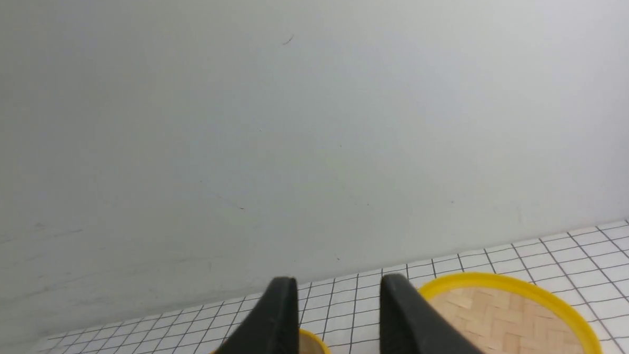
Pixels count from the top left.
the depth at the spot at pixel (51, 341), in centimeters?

About 107.6 centimeters.

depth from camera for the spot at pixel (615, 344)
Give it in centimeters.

It's roughly 55.8 centimeters from the lens.

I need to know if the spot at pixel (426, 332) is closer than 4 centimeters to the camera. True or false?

false

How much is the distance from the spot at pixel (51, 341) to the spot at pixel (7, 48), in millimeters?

I get 633 millimeters.

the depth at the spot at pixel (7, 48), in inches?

35.3 inches from the camera.

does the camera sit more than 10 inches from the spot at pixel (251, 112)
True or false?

true

